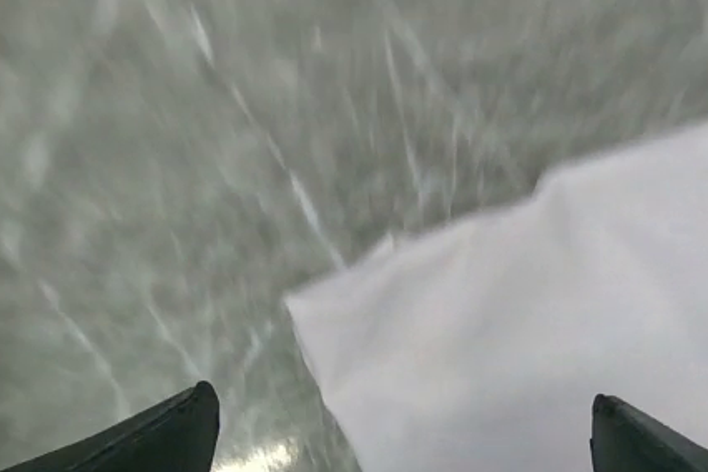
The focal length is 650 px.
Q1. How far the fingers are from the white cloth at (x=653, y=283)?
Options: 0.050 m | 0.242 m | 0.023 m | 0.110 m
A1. 0.242 m

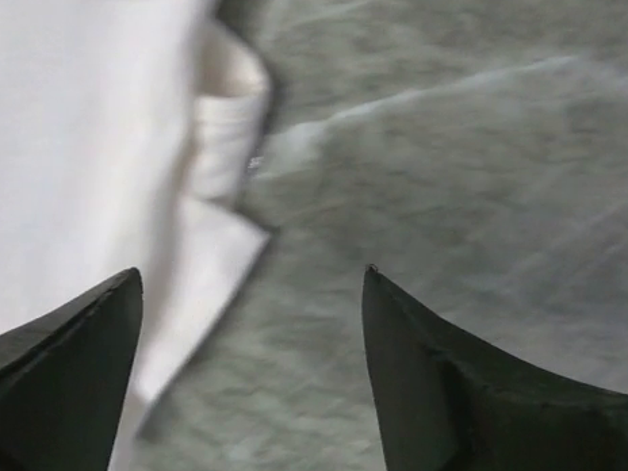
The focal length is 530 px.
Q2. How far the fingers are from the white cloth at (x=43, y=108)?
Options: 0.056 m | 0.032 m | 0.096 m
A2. 0.096 m

